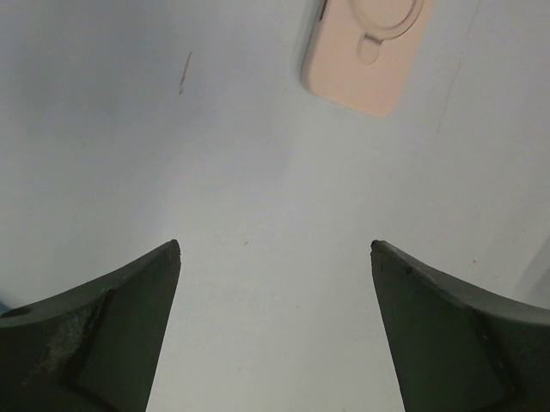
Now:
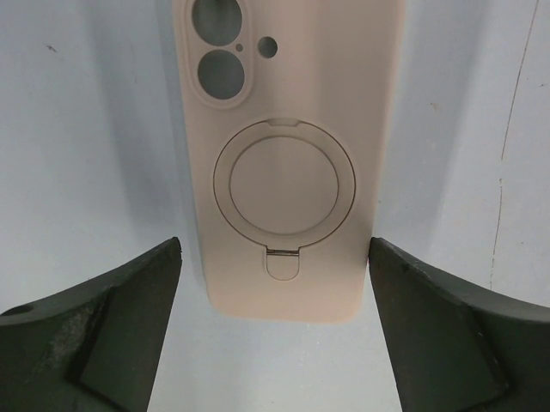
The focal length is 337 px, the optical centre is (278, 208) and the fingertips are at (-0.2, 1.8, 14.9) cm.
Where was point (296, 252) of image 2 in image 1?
[379, 43]
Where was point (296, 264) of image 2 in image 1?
[376, 53]
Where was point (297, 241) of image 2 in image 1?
[384, 34]
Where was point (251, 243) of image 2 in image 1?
[358, 27]
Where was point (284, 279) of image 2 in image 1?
[366, 63]
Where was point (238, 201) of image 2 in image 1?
out of view
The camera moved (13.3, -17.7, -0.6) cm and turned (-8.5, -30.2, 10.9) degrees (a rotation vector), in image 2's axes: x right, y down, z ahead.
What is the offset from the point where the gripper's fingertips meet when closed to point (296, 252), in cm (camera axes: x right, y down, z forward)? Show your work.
Match in image 1: (379, 43)
Lens distortion: small
With the camera's turn undone = (379, 43) rotated by (8.5, 30.2, -10.9) degrees = (602, -155)
Parallax in y = -155 - 252 = -407 px
Pixels from centre = -155 - 208 = -363 px
Depth = (focal length × move down - pixels from centre × move ahead) / parallax = (337 × (-17.7) - (-363) × (-0.6)) / (-407) = (-5964.9 - 217.8) / (-407) = -6182.7 / (-407) = 15.2 cm
Right of the camera = (x - centre x) × depth / focal length = (296 - 278) × 15.2 / 337 = 0.8 cm
Down from the camera = (y - centre y) × depth / focal length = (252 - 208) × 15.2 / 337 = 2.0 cm
From the fingertips = (right, down, depth) - fingertips = (0.8, 2.0, 15.2) - (-0.2, 1.8, 14.9) = (1.0, 0.2, 0.3) cm
If I closed now, would that point be between the fingertips? yes
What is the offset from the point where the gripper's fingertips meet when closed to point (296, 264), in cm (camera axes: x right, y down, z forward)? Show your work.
Match in image 1: (376, 53)
Lens distortion: small
With the camera's turn undone = (376, 53) rotated by (8.5, 30.2, -10.9) degrees = (598, -136)
Parallax in y = -136 - 264 = -400 px
Pixels from centre = -136 - 208 = -344 px
Depth = (focal length × move down - pixels from centre × move ahead) / parallax = (337 × (-17.7) - (-344) × (-0.6)) / (-400) = (-5964.9 - 206.4) / (-400) = -6171.3 / (-400) = 15.4 cm
Right of the camera = (x - centre x) × depth / focal length = (296 - 278) × 15.4 / 337 = 0.8 cm
Down from the camera = (y - centre y) × depth / focal length = (264 - 208) × 15.4 / 337 = 2.6 cm
From the fingertips = (right, down, depth) - fingertips = (0.8, 2.6, 15.4) - (-0.2, 1.8, 14.9) = (1.0, 0.8, 0.5) cm
If I closed now, would that point be between the fingertips? yes
